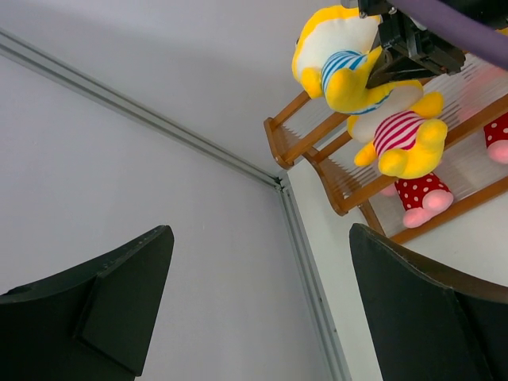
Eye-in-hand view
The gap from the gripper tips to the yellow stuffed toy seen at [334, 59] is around 0.28 m.
